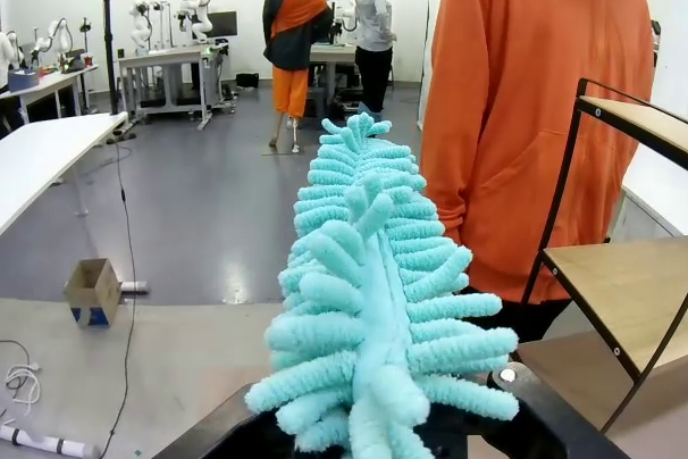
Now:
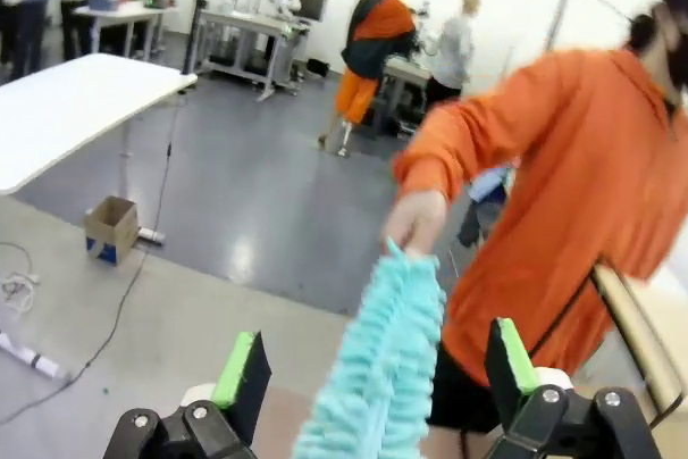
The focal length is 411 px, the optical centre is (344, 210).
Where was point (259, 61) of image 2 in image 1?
[189, 93]
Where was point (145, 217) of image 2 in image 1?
[123, 271]
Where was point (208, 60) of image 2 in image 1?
[140, 107]
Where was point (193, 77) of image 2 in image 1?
[124, 115]
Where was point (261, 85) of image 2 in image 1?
[198, 113]
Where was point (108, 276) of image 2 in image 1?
[105, 340]
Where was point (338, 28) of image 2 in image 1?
[257, 36]
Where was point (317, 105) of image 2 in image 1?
[258, 114]
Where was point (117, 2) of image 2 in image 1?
[36, 77]
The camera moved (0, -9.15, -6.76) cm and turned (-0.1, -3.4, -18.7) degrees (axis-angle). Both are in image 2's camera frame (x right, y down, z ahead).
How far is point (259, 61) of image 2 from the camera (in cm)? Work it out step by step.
Match in image 1: (189, 93)
Lens distortion: too large to triangulate
Depth by eye ~ 458.8 cm
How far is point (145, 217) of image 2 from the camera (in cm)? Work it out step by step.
Match in image 1: (123, 271)
Lens distortion: too large to triangulate
Depth by eye ~ 213.7 cm
